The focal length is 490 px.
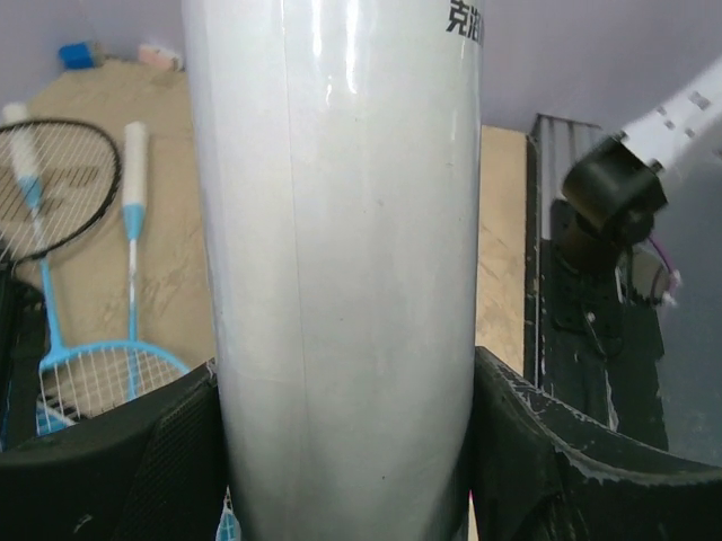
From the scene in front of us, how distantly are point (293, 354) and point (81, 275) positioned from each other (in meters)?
0.497

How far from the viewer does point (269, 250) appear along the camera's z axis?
0.087 meters

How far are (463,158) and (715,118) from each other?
0.416 m

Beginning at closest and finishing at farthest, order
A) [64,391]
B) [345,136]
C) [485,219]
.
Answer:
[345,136]
[64,391]
[485,219]

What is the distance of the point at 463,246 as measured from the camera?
0.096 m

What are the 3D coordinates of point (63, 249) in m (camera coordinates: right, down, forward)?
(-0.310, -0.022, 0.522)

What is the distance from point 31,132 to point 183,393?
661mm

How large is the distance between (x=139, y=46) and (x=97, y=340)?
572 millimetres

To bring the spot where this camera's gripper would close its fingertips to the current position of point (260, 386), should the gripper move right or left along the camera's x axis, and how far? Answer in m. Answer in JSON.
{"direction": "left", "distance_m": 0.020}

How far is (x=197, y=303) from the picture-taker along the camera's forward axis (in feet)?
1.614

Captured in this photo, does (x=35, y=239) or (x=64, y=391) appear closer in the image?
(x=64, y=391)

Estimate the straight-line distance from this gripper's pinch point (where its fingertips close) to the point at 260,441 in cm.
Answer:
5.6

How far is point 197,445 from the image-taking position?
10.8 cm

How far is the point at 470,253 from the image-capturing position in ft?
0.330

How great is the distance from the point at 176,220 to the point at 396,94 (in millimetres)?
530

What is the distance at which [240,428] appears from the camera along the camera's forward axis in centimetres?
10.1

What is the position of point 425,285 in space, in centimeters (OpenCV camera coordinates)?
(1.2, 0.3, 9.0)

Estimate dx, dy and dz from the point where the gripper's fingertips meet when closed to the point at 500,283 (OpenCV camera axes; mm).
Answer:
(153, -12, 379)

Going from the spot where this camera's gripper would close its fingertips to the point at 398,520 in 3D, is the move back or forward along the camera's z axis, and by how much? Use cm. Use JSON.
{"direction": "back", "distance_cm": 5.0}

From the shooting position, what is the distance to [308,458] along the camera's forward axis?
0.305 feet

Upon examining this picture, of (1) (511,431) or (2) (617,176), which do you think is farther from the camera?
(2) (617,176)

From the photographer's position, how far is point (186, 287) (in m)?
0.503

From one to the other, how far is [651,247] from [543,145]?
217mm

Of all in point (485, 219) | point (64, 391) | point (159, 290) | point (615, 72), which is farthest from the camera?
point (615, 72)

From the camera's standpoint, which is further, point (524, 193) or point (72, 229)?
point (524, 193)

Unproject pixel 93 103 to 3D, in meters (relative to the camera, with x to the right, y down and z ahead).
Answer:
(-0.378, -0.237, 0.706)

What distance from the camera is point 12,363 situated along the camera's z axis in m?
0.416
